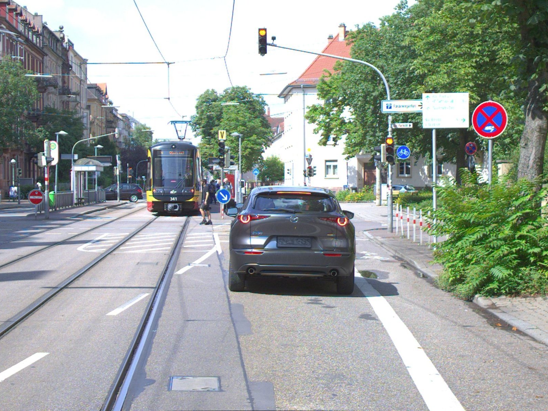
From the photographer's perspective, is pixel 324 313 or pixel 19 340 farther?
pixel 324 313

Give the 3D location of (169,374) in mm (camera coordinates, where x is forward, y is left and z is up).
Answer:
(9358, 838, -1342)

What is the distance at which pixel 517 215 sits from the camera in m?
17.9

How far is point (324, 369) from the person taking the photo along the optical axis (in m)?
10.0

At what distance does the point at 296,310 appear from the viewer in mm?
14515

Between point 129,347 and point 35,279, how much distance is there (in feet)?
25.9

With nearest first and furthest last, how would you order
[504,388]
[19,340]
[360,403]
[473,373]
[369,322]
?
1. [360,403]
2. [504,388]
3. [473,373]
4. [19,340]
5. [369,322]

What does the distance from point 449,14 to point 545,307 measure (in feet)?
105

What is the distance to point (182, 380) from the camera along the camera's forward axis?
9.25 meters

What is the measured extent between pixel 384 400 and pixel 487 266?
8.21m

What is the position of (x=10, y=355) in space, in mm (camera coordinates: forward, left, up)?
(10379, 2336, -1321)

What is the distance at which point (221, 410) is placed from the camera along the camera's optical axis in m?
7.92

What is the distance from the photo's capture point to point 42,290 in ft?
54.6

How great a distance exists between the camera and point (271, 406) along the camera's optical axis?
8.15 m

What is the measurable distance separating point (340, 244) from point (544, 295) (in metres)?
2.89

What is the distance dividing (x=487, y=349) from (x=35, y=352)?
4.40 meters

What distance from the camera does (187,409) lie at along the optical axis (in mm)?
7971

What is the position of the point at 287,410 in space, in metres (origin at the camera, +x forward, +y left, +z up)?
(8.03, -0.09, -1.39)

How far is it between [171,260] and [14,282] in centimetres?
547

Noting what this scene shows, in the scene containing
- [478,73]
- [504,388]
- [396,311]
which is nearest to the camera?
[504,388]

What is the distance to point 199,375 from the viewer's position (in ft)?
31.1

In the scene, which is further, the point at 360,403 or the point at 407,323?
the point at 407,323

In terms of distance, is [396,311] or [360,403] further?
[396,311]
